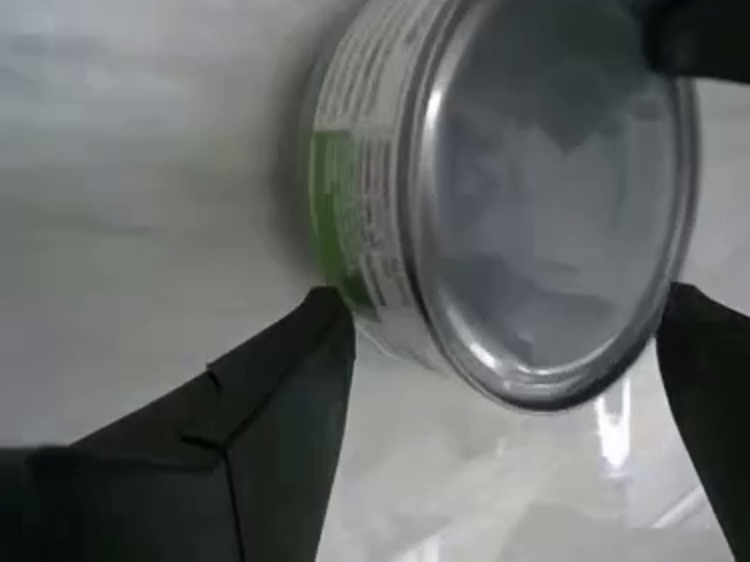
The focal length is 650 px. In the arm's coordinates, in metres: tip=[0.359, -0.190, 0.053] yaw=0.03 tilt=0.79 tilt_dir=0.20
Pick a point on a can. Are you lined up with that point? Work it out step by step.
Can: at (503, 163)
Going straight down, the gripper lands at: (490, 316)
Offset right in the image ≈ 0.007 m
Offset up in the image ≈ 0.026 m
Image right, in the arm's axes = (cos(yaw), sin(yaw)) = (cos(0.03), sin(0.03)) = (1.000, 0.030)
Image up, in the arm's axes = (-sin(yaw), cos(yaw)) = (-0.030, 1.000)
Move = offset right × image right + offset up × image up = 0.007 × (1.000, 0.030) + 0.026 × (-0.030, 1.000) = (0.006, 0.026) m
Goal = tip + move = (0.359, -0.190) + (0.006, 0.026) = (0.365, -0.164) m
Length of the move = √(0.006² + 0.026²) = 0.027 m
Lined up (within 0.02 m)? 0.027 ≥ 0.02, so no
